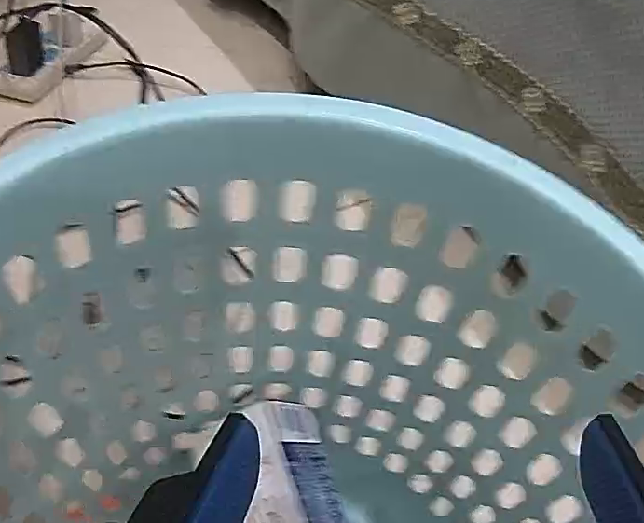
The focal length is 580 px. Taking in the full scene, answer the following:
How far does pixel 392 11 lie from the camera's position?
55.0 cm

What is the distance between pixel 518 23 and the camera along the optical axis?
43.3cm

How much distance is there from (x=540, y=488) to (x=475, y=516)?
0.126 ft

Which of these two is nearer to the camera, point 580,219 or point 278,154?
point 580,219

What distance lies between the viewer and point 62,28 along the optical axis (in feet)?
2.33

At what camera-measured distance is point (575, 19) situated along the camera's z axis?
1.258 feet

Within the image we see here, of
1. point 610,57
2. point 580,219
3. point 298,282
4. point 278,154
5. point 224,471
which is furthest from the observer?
point 610,57

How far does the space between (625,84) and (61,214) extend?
0.38 meters

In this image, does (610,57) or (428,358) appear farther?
(610,57)

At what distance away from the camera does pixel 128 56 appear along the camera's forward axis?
765 millimetres

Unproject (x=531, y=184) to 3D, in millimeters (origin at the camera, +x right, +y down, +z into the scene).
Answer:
(65, -25, 171)

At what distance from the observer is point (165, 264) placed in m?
0.20

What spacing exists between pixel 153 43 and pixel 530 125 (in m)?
0.59

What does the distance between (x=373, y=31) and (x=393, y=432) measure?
0.47 m

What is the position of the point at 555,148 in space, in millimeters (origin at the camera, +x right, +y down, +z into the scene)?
(195, -98, 453)

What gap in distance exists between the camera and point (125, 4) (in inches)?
34.34

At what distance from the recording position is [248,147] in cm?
18.2

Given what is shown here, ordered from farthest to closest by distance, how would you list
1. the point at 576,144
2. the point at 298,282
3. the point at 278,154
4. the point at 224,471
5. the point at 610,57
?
the point at 576,144
the point at 610,57
the point at 298,282
the point at 278,154
the point at 224,471

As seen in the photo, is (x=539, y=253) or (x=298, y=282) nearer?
(x=539, y=253)

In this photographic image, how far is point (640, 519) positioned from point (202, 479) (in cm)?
7.3

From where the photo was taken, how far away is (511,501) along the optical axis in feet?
0.67

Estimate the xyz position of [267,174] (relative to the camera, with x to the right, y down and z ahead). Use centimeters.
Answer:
(-1.8, -2.8, 18.8)

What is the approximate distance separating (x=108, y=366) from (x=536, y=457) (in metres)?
0.16
